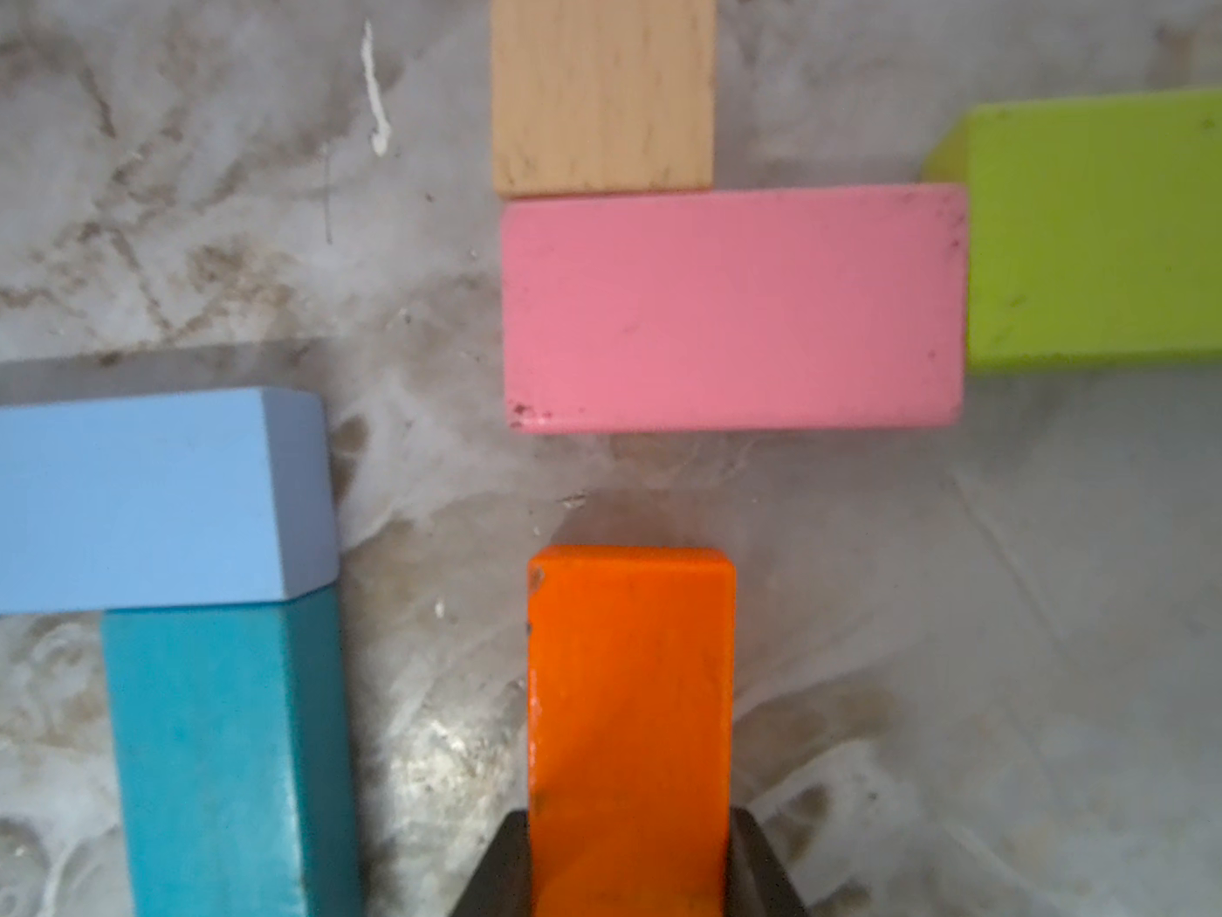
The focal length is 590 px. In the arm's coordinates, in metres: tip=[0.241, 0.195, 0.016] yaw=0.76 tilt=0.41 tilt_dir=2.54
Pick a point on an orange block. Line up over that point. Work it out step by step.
Orange block: at (630, 712)
Where the gripper would land: (632, 842)
Gap right in the picture ≈ 0.001 m
Gap up in the picture ≈ 0.025 m
Picture right, in the arm's axes = (cos(yaw), sin(yaw)) = (cos(0.76), sin(0.76)) = (0.725, 0.689)
Picture up, in the arm's axes = (-sin(yaw), cos(yaw)) = (-0.689, 0.725)
Move = gap right · picture right + gap up · picture up = 0.001 · (0.725, 0.689) + 0.025 · (-0.689, 0.725) = (-0.017, 0.019) m
Goal = tip + move = (0.241, 0.195) + (-0.017, 0.019) = (0.224, 0.214) m
Distance to move = √((-0.017)² + 0.019²) = 0.025 m
Already lined up (within 0.02 m)? 0.025 ≥ 0.02, so no
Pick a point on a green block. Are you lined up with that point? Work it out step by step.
Green block: at (1218, 223)
Where the gripper would land: (632, 842)
Gap right in the picture ≈ 0.073 m
Gap up in the picture ≈ 0.086 m
Picture right, in the arm's axes = (cos(yaw), sin(yaw)) = (cos(0.76), sin(0.76)) = (0.725, 0.689)
Picture up, in the arm's axes = (-sin(yaw), cos(yaw)) = (-0.689, 0.725)
Move = gap right · picture right + gap up · picture up = 0.073 · (0.725, 0.689) + 0.086 · (-0.689, 0.725) = (-0.006, 0.113) m
Goal = tip + move = (0.241, 0.195) + (-0.006, 0.113) = (0.235, 0.308) m
Distance to move = √((-0.006)² + 0.113²) = 0.113 m
Lined up (within 0.02 m)? 0.113 ≥ 0.02, so no
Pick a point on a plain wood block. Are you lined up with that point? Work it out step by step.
Plain wood block: at (600, 86)
Where the gripper would land: (632, 842)
Gap right in the picture ≈ -0.003 m
Gap up in the picture ≈ 0.102 m
Picture right, in the arm's axes = (cos(yaw), sin(yaw)) = (cos(0.76), sin(0.76)) = (0.725, 0.689)
Picture up, in the arm's axes = (-sin(yaw), cos(yaw)) = (-0.689, 0.725)
Move = gap right · picture right + gap up · picture up = -0.003 · (0.725, 0.689) + 0.102 · (-0.689, 0.725) = (-0.072, 0.072) m
Goal = tip + move = (0.241, 0.195) + (-0.072, 0.072) = (0.169, 0.267) m
Distance to move = √((-0.072)² + 0.072²) = 0.102 m
Lined up (within 0.02 m)? 0.102 ≥ 0.02, so no
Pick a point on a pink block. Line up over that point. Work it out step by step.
Pink block: at (733, 307)
Where the gripper would land: (632, 842)
Gap right in the picture ≈ 0.014 m
Gap up in the picture ≈ 0.077 m
Picture right, in the arm's axes = (cos(yaw), sin(yaw)) = (cos(0.76), sin(0.76)) = (0.725, 0.689)
Picture up, in the arm's axes = (-sin(yaw), cos(yaw)) = (-0.689, 0.725)
Move = gap right · picture right + gap up · picture up = 0.014 · (0.725, 0.689) + 0.077 · (-0.689, 0.725) = (-0.043, 0.065) m
Goal = tip + move = (0.241, 0.195) + (-0.043, 0.065) = (0.198, 0.260) m
Distance to move = √((-0.043)² + 0.065²) = 0.078 m
Already lined up (within 0.02 m)? 0.078 ≥ 0.02, so no
